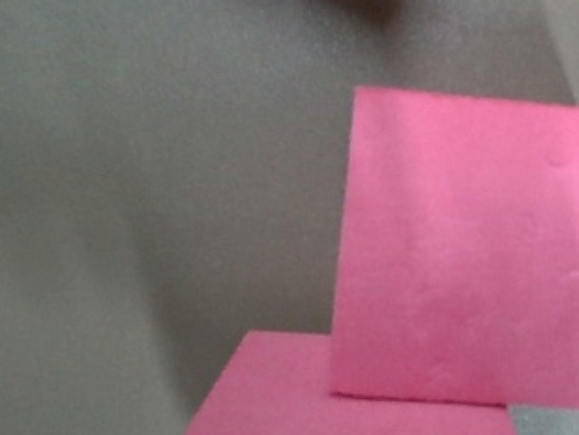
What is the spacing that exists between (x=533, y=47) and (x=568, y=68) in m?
0.011

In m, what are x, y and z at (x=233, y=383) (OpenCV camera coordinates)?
(-0.011, 0.033, 0.149)

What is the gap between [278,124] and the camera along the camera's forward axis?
0.194 meters

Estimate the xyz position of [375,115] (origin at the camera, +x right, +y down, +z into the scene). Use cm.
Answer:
(1.6, -1.9, 13.4)

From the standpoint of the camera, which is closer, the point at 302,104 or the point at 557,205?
the point at 557,205

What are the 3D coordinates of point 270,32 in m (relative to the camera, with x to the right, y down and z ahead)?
(-0.004, -0.048, 0.191)

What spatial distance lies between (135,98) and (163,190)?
25 millimetres

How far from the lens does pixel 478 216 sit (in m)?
0.134

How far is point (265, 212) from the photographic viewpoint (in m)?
0.198

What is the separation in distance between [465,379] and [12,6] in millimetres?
147

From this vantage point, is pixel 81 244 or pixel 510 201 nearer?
pixel 510 201

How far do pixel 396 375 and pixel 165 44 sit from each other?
0.351ft

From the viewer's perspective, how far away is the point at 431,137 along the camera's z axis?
0.436 ft

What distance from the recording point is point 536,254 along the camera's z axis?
0.134 meters

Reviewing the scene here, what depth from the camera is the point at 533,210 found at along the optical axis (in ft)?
0.436

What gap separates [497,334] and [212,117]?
97mm

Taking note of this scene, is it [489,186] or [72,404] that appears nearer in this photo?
[489,186]

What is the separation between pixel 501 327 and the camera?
0.447 ft

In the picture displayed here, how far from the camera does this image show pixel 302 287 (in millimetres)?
200

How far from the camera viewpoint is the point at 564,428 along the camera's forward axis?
19.8cm
